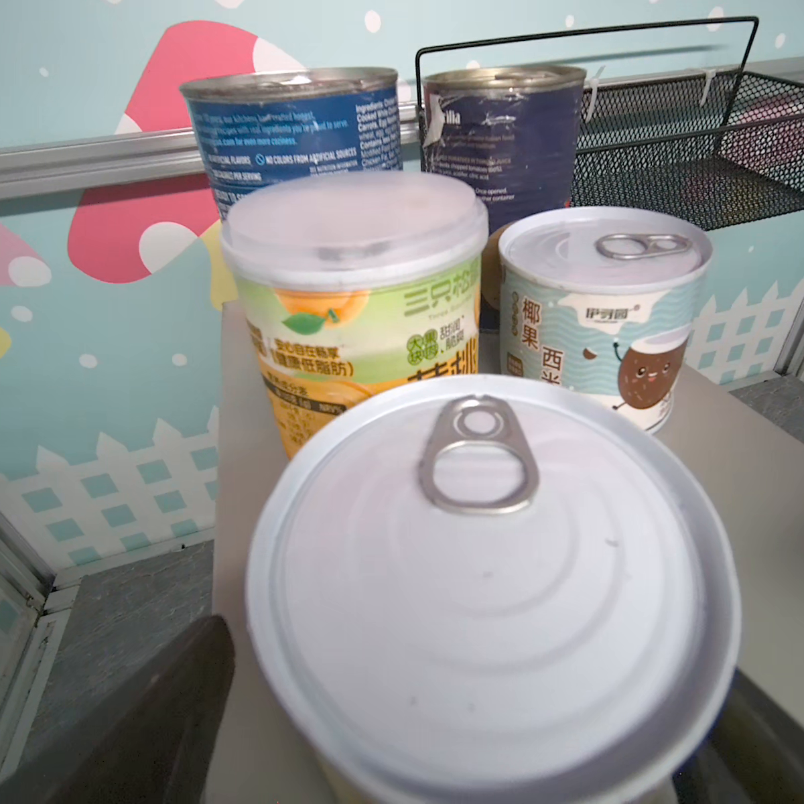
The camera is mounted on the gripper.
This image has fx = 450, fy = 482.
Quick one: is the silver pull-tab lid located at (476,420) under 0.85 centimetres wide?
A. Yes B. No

B

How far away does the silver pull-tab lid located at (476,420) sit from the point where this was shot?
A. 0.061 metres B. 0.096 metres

B

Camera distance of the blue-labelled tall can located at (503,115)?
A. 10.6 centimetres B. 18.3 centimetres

B

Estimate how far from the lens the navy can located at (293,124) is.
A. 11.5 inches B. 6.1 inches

B

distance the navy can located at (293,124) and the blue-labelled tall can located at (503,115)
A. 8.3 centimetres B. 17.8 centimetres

A

